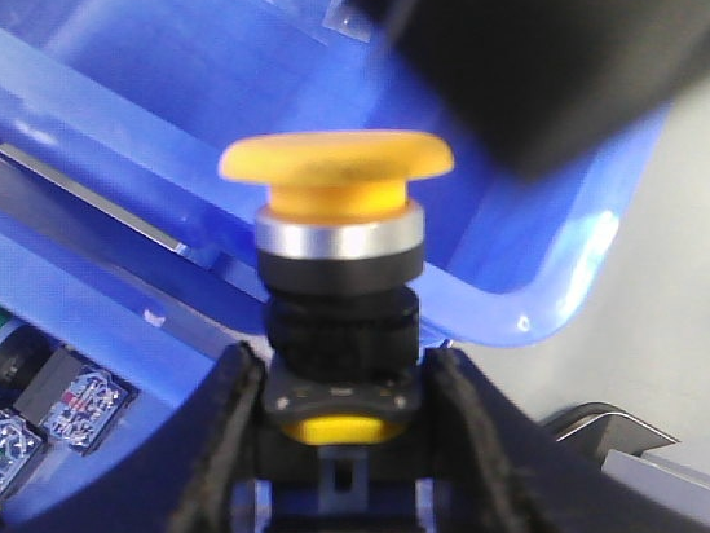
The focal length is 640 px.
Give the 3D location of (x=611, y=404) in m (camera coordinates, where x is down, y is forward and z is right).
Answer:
(0.228, 1.084, 0.425)

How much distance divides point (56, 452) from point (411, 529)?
0.246 metres

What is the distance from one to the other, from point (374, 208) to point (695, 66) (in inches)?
2.96

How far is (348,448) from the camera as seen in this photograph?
0.104m

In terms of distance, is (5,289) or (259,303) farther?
(259,303)

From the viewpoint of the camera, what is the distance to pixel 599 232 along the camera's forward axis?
0.191m

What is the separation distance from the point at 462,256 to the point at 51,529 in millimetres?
287

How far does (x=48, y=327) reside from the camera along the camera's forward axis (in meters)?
0.166

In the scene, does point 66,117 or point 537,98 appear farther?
point 66,117

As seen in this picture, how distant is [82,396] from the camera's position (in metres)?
0.277

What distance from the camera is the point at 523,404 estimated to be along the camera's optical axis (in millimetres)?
1083

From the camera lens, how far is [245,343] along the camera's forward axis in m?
0.116

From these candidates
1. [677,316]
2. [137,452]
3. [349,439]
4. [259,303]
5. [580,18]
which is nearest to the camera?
[137,452]

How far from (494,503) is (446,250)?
283 mm

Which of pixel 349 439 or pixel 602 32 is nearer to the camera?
pixel 349 439

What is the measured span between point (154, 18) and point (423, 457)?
0.325 metres

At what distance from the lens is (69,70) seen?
0.179 metres

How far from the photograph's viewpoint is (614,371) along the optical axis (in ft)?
3.620

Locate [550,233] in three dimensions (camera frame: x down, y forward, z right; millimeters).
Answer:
(-10, 198, 60)

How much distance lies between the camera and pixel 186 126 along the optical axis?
1.122 feet

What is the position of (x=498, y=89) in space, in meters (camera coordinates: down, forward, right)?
(-0.037, 0.134, 0.030)

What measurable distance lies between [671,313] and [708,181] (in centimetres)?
26.0

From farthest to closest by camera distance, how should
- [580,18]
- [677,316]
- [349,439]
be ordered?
[677,316], [580,18], [349,439]
